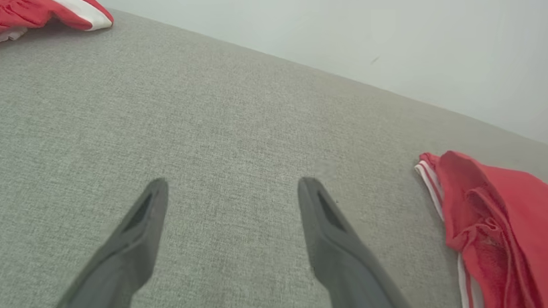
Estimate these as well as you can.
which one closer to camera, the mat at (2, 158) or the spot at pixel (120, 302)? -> The spot at pixel (120, 302)
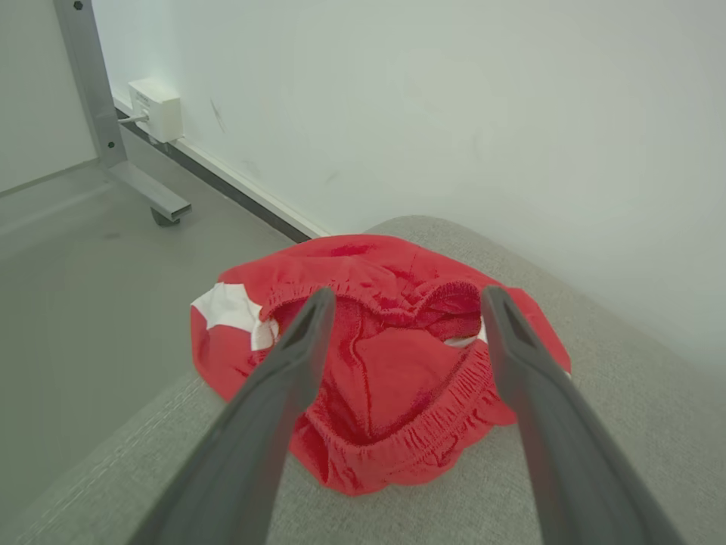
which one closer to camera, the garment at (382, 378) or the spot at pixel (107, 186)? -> The garment at (382, 378)
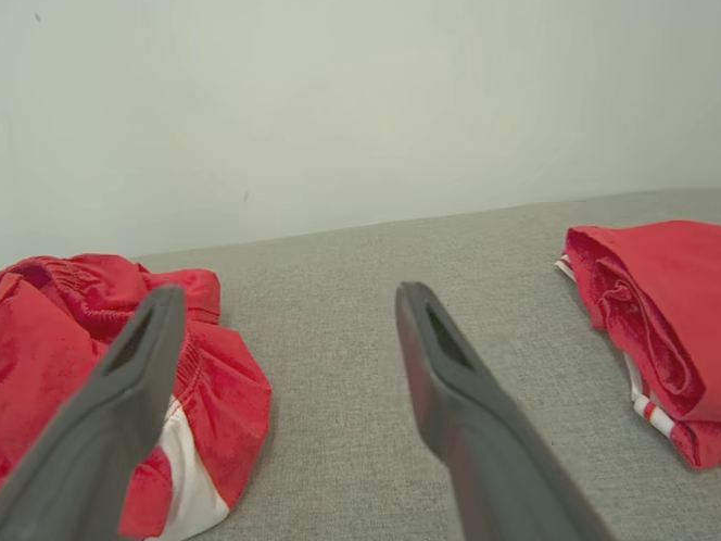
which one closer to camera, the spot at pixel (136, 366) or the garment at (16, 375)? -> The spot at pixel (136, 366)
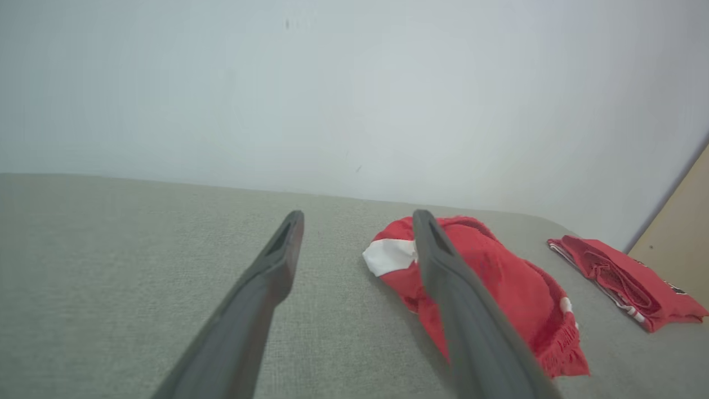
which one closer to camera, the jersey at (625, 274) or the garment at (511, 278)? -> The garment
